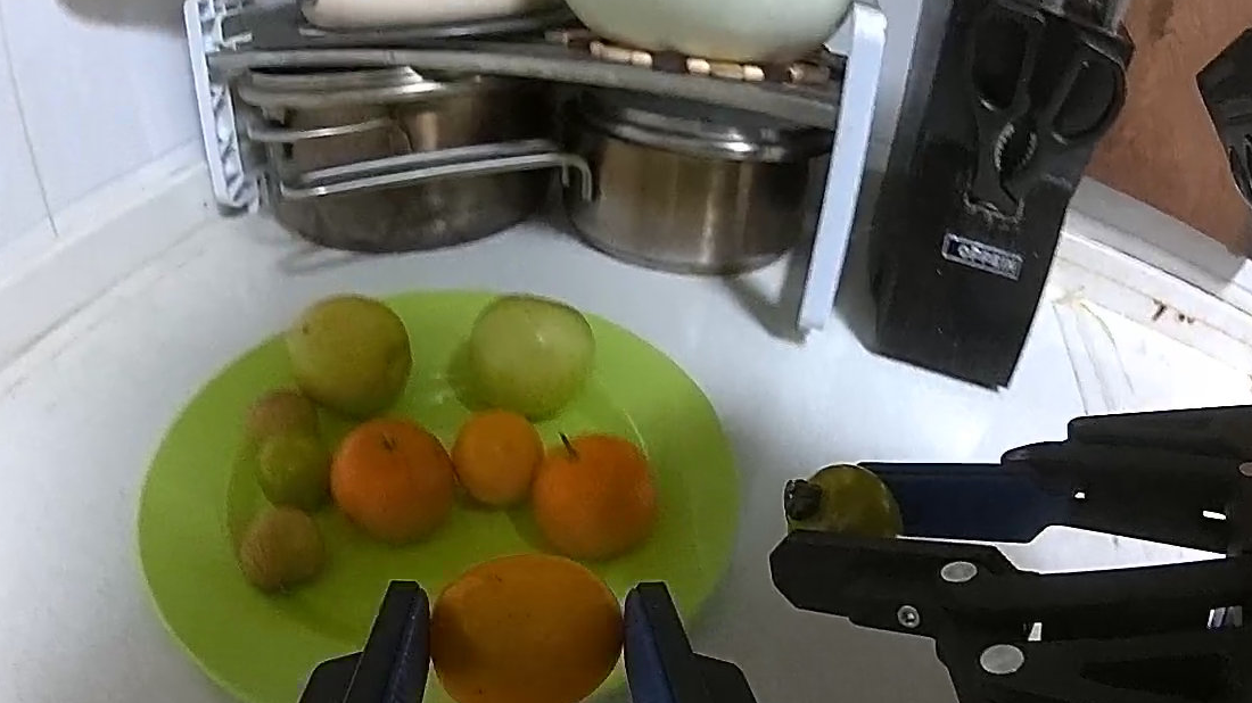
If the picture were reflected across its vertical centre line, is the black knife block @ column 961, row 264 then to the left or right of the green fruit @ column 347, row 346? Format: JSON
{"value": "left"}

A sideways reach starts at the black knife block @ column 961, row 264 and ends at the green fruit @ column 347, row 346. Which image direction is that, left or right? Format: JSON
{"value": "left"}

